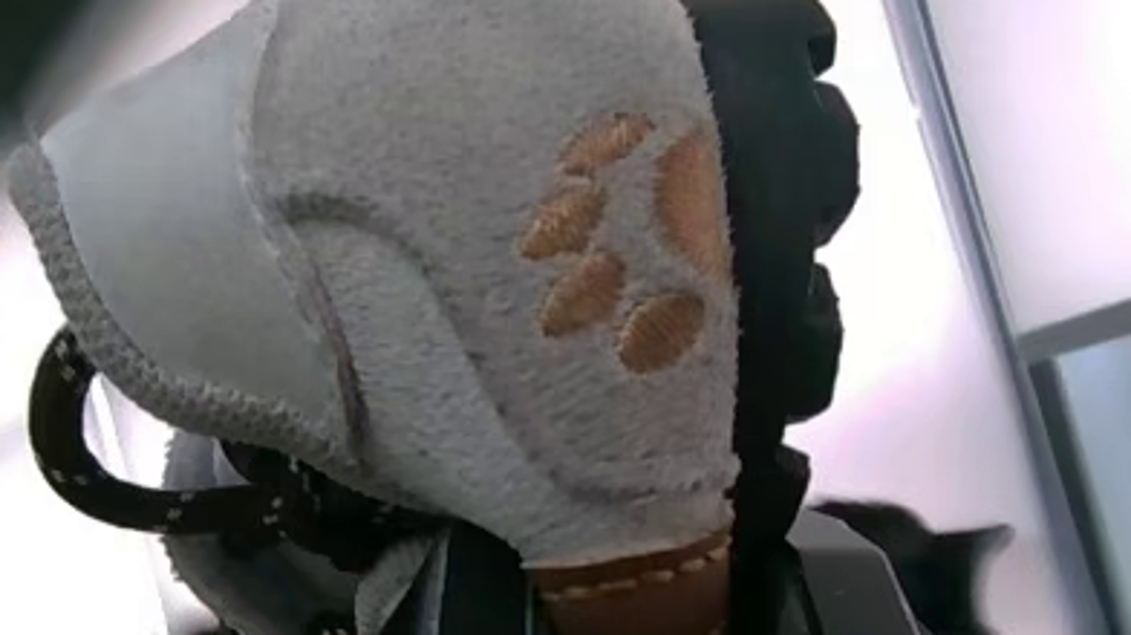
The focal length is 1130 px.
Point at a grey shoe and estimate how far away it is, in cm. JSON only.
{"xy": [471, 223], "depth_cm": 7.3}
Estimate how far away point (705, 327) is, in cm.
7.4
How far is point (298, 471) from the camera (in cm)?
8.9
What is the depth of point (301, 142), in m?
0.075
